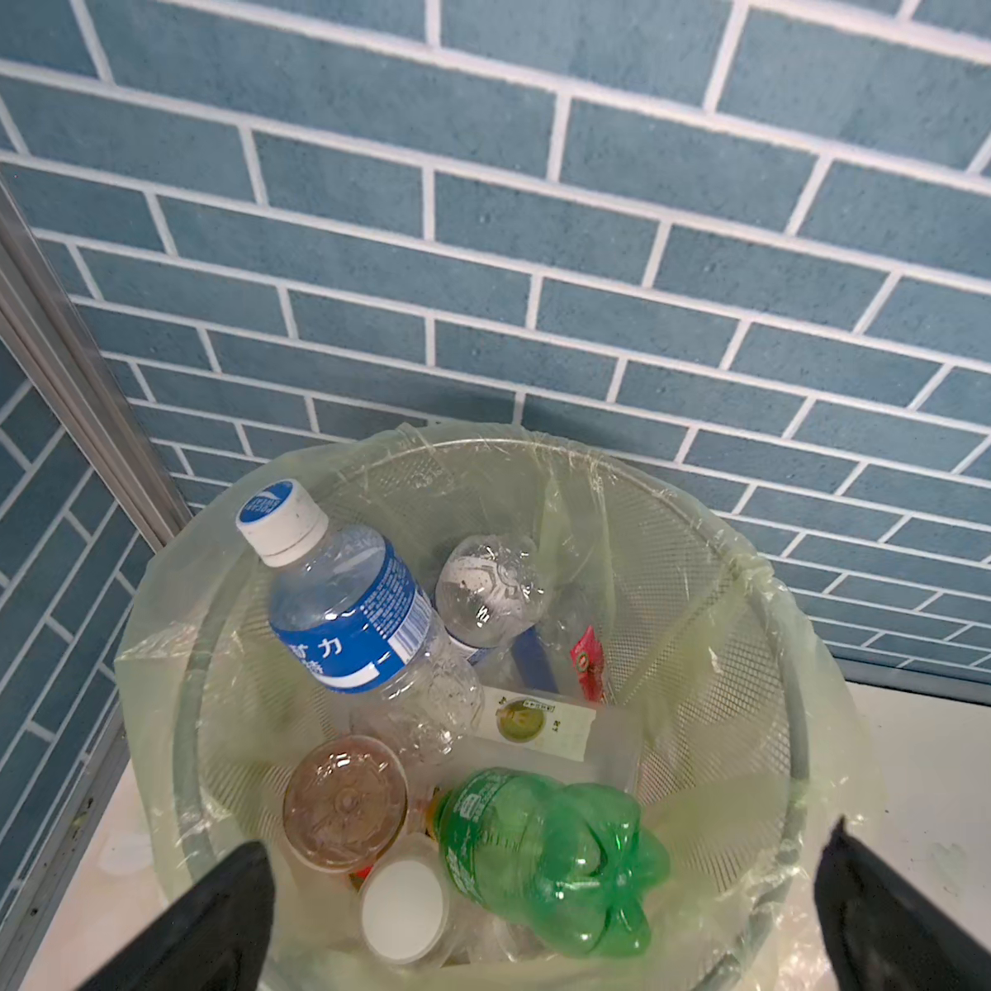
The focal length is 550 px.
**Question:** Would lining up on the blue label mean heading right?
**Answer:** no

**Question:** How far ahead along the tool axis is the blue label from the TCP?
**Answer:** approx. 14.8 cm

